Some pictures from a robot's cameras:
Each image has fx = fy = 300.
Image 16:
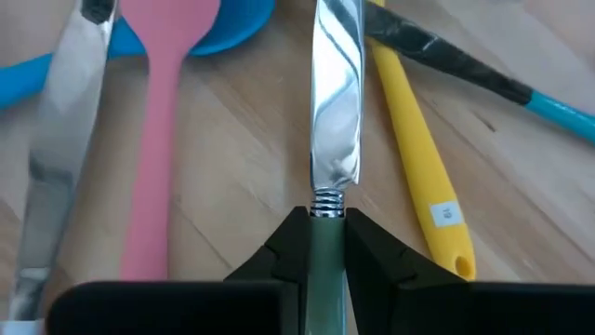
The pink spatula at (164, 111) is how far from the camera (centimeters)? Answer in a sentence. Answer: Seen from the camera, the pink spatula at (164, 111) lies at a depth of 11.7cm.
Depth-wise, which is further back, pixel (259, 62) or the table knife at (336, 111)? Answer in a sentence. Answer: Of pixel (259, 62) and the table knife at (336, 111), the camera is farther from pixel (259, 62).
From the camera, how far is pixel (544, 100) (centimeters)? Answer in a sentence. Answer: Judging by eye, pixel (544, 100) is 15.1cm from the camera.
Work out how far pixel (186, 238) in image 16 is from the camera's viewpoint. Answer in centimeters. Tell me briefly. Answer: Pixel (186, 238) in image 16 sits 12.0cm from the camera.
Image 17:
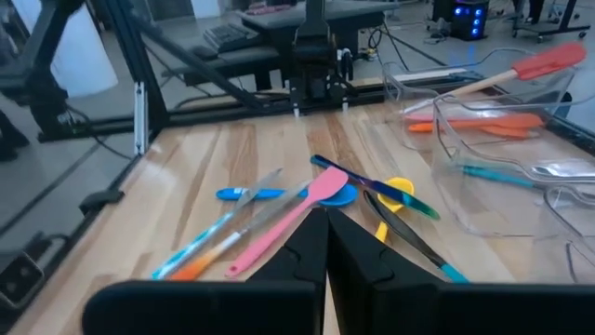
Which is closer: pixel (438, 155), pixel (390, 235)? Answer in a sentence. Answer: Weighing pixel (438, 155) against pixel (390, 235) for camera distance, the nearer is pixel (390, 235).
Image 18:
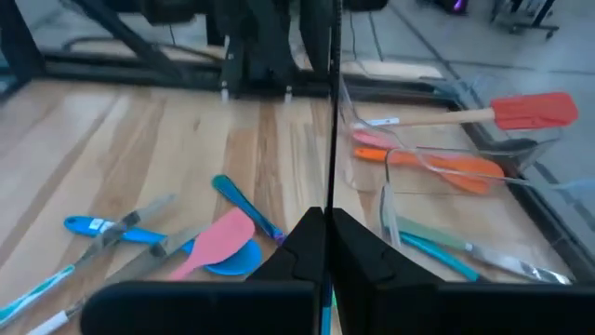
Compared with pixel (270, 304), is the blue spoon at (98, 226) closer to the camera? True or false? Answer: false
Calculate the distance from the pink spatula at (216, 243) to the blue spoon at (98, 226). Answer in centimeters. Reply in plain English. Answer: Straight-line distance, the pink spatula at (216, 243) to the blue spoon at (98, 226): 11.9cm.
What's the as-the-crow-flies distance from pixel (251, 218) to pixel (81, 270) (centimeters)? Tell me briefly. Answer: A string stretched from pixel (251, 218) to pixel (81, 270) would measure 16.4cm.
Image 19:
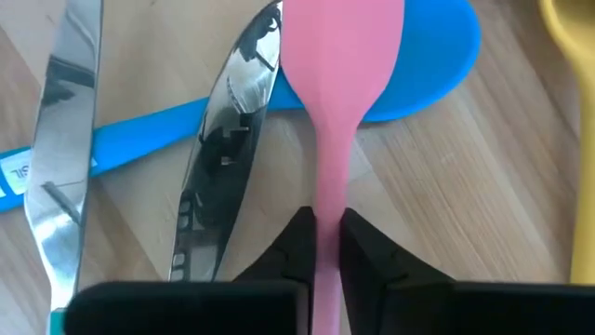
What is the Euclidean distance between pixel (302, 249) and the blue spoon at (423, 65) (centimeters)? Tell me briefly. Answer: From pixel (302, 249) to the blue spoon at (423, 65) it is 7.5cm.
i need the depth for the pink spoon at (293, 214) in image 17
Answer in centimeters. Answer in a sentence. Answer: The pink spoon at (293, 214) in image 17 sits 37.9cm from the camera.
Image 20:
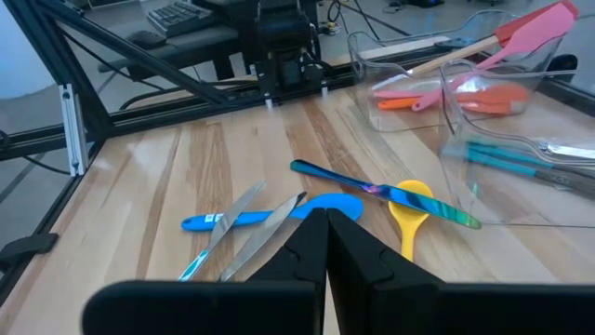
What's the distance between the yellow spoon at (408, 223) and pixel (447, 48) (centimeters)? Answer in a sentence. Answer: The distance separating the yellow spoon at (408, 223) and pixel (447, 48) is roughly 48.8cm.
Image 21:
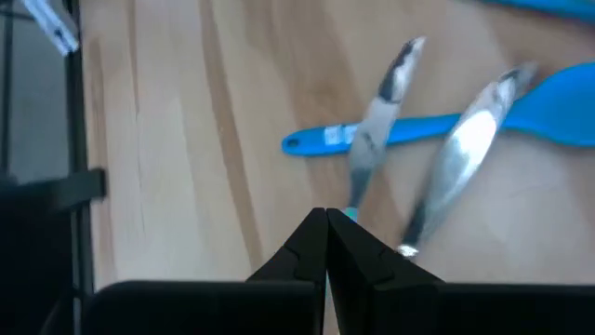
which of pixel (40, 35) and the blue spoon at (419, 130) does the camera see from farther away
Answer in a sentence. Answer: Checking pixel (40, 35) against the blue spoon at (419, 130), the farther from the camera turns out to be pixel (40, 35).
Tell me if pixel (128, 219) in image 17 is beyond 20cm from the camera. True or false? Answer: true
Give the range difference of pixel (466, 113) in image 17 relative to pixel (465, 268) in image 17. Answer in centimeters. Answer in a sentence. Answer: Subtracting the depth of pixel (465, 268) in image 17 from that of pixel (466, 113) in image 17 gives 23.1cm.
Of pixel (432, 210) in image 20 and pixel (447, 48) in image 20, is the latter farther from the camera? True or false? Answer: true
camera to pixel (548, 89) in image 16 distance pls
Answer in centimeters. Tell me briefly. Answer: Pixel (548, 89) in image 16 sits 16.8cm from the camera.
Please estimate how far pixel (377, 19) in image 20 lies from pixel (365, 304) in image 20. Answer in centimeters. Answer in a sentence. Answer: The distance from pixel (377, 19) in image 20 to pixel (365, 304) in image 20 is 465.5cm.
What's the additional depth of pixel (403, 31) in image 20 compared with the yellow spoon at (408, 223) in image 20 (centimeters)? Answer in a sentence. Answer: Relative to the yellow spoon at (408, 223) in image 20, pixel (403, 31) in image 20 is further back by 316.6cm.
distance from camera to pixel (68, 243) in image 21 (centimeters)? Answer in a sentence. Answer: The distance between the lens and pixel (68, 243) in image 21 is 24.6cm.
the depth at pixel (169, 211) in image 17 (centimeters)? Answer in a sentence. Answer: The estimated depth of pixel (169, 211) in image 17 from the camera is 42.9cm.
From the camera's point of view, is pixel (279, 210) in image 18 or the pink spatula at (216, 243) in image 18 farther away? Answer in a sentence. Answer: Comparing the pink spatula at (216, 243) in image 18 with pixel (279, 210) in image 18, the object at greater depth is pixel (279, 210) in image 18.
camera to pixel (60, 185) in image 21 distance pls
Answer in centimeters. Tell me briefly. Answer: Pixel (60, 185) in image 21 appears at a camera distance of 25.2cm.
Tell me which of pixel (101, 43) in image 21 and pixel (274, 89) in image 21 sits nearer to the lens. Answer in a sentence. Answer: Between pixel (101, 43) in image 21 and pixel (274, 89) in image 21, the one closer to the camera is pixel (274, 89) in image 21.
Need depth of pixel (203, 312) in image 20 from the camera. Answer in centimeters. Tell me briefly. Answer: From the lens, pixel (203, 312) in image 20 is about 3.5cm away.
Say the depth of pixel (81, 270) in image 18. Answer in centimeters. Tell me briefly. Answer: From the lens, pixel (81, 270) in image 18 is about 27.6cm away.
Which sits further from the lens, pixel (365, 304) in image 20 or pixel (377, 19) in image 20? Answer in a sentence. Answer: Between pixel (377, 19) in image 20 and pixel (365, 304) in image 20, the more distant from the lens is pixel (377, 19) in image 20.
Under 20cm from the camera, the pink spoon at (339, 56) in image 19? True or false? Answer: true
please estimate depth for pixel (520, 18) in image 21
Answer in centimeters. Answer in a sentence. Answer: From where the picture was taken, pixel (520, 18) in image 21 is about 18.2cm away.
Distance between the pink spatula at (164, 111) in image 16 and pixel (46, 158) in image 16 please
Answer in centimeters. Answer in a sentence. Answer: The 3D distance between the pink spatula at (164, 111) in image 16 and pixel (46, 158) in image 16 comes to 4.4cm.
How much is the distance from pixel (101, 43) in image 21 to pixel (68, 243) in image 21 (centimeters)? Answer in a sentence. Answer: The distance of pixel (101, 43) in image 21 from pixel (68, 243) in image 21 is about 18.4cm.
